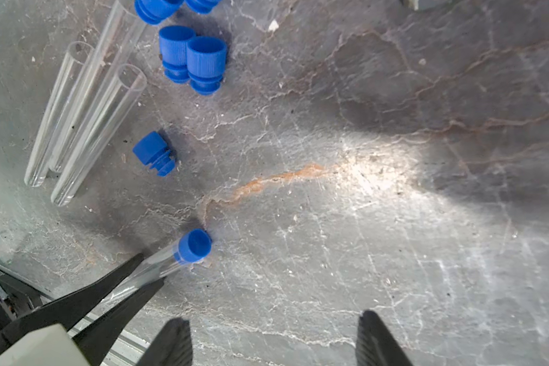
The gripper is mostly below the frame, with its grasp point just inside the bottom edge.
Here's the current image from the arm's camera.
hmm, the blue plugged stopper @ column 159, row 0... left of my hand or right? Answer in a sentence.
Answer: To line up with the blue plugged stopper @ column 159, row 0, the gripper must shift left.
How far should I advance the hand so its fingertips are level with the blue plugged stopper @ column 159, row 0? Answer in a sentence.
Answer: The gripper's remaining advance to be level with the blue plugged stopper @ column 159, row 0 is 8 cm.
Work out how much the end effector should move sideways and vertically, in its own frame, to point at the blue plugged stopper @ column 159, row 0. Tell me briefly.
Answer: Shift 5 cm to the left and 8 cm up.
